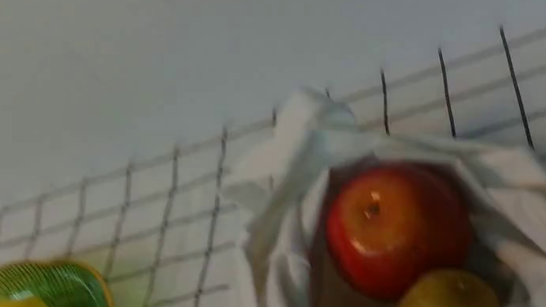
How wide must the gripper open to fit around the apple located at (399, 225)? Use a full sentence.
The real width of the apple located at (399, 225) is roughly 3.3 in.

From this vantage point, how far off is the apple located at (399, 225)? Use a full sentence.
From where the picture was taken, the apple located at (399, 225) is about 15.5 in away.

